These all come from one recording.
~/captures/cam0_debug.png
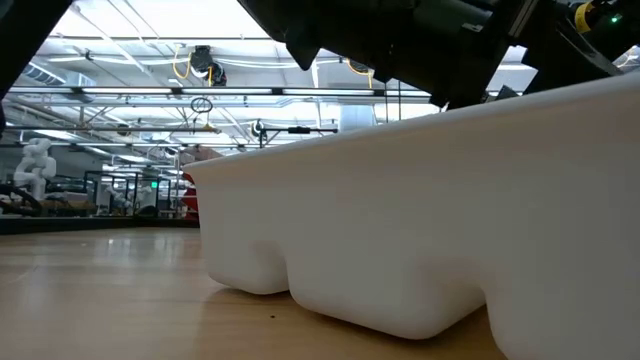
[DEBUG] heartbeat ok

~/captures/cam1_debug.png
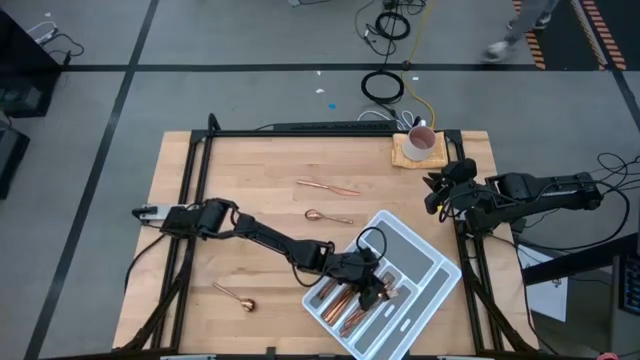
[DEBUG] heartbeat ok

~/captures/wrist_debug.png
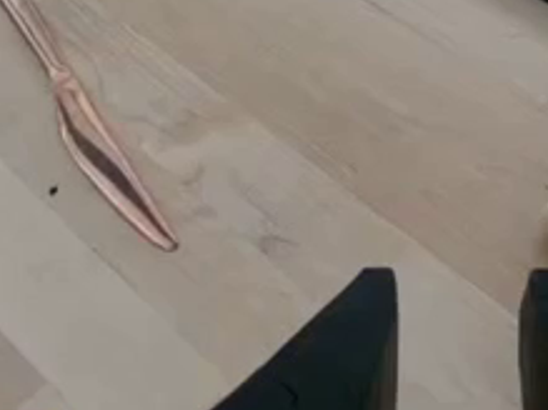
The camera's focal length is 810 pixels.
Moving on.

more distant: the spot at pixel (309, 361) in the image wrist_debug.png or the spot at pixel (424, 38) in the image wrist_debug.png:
The spot at pixel (424, 38) in the image wrist_debug.png
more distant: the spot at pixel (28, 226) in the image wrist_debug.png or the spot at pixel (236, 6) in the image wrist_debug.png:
The spot at pixel (236, 6) in the image wrist_debug.png
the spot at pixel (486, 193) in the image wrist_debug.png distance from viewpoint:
348 mm
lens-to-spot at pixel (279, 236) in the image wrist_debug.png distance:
349 mm
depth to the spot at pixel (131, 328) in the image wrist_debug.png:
333 mm
